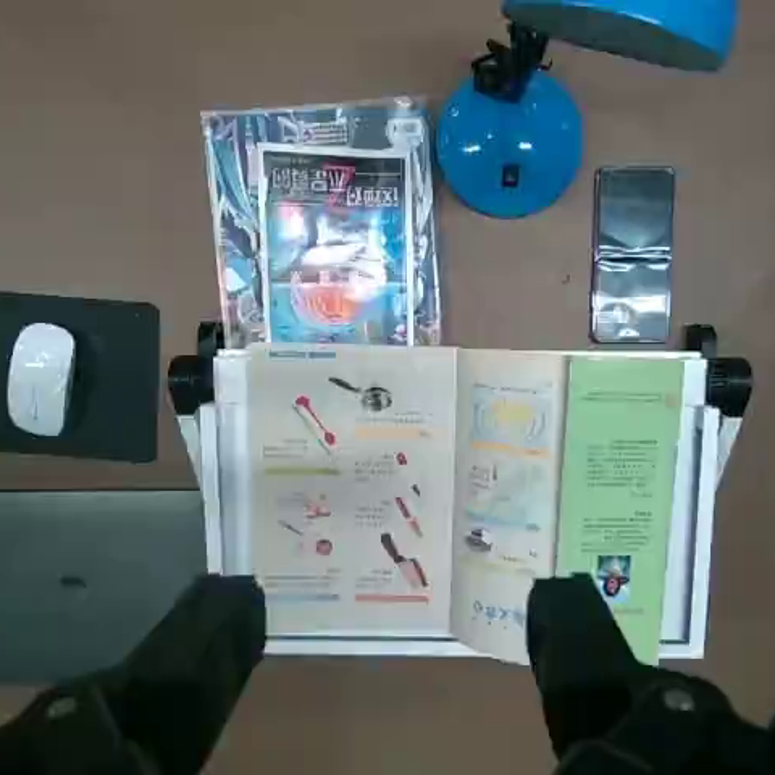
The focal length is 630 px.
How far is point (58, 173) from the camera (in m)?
0.603
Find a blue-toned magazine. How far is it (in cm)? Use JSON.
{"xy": [328, 218], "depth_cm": 57.9}
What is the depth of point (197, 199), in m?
0.605
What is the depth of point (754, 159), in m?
0.594
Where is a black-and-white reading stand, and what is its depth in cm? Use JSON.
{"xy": [719, 389], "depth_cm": 49.0}
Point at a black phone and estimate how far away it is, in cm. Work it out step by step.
Location: (635, 249)
Endpoints: (592, 255), (671, 257)
Size in pixels = √((671 - 592)² + (257 - 255)²) = 79 px
Physical size ≈ 7.6 cm
Distance = focal length × physical size / size in pixels = 630 × 7.6 / 79 = 60.6 cm
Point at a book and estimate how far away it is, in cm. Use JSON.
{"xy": [449, 486], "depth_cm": 50.6}
